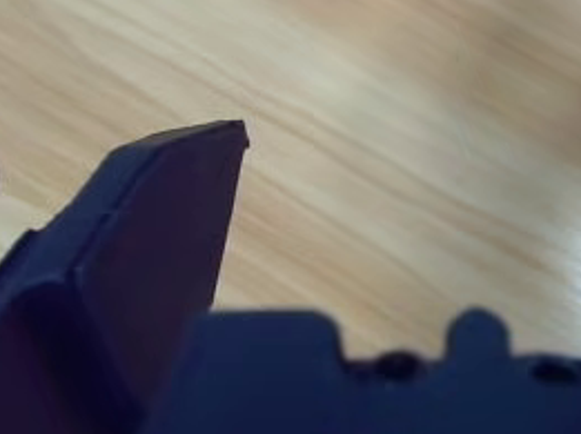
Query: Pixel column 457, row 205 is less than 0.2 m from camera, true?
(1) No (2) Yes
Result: 1
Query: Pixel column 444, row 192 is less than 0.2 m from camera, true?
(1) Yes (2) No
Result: 2
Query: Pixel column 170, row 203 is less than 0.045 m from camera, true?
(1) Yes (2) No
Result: 2
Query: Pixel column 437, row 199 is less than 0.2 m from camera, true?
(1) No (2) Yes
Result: 1
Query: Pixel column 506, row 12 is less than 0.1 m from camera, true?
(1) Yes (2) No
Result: 2
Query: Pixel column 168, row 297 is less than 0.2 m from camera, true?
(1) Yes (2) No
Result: 1
